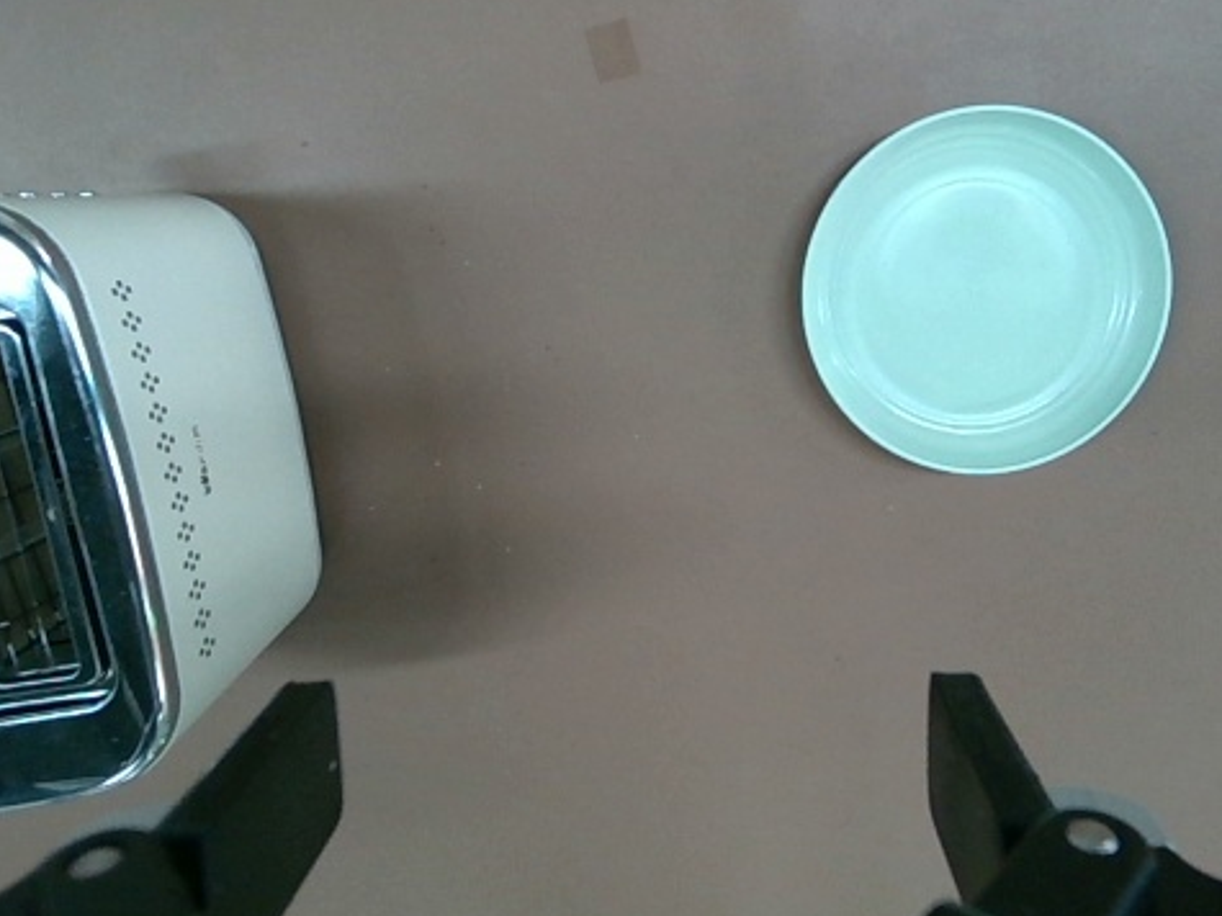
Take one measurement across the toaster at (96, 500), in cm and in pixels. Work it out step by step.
Physical size ≈ 24.8 cm
Edge pixels: (96, 196), (96, 788)
Size in the image = 788 − 196 = 592 px
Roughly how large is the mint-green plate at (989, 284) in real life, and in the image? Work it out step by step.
Physical size ≈ 20.1 cm
Edge pixels: (803, 289), (1171, 289)
Size in the image = 1171 − 803 = 368 px
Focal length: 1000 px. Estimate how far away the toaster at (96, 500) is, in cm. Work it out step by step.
Distance = focal length × physical size / size in the image = 1000 × 24.8 / 592 = 41.9 cm
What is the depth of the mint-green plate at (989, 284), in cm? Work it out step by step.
Distance = focal length × physical size / size in the image = 1000 × 20.1 / 368 = 54.6 cm
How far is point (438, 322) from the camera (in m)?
0.56
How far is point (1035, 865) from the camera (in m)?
0.10
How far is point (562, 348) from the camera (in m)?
0.56
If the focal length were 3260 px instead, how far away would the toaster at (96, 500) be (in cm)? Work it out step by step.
Distance = focal length × physical size / size in the image = 3260 × 24.8 / 592 = 136.6 cm
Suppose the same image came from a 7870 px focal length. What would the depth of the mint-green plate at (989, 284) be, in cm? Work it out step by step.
Distance = focal length × physical size / size in the image = 7870 × 20.1 / 368 = 429.9 cm
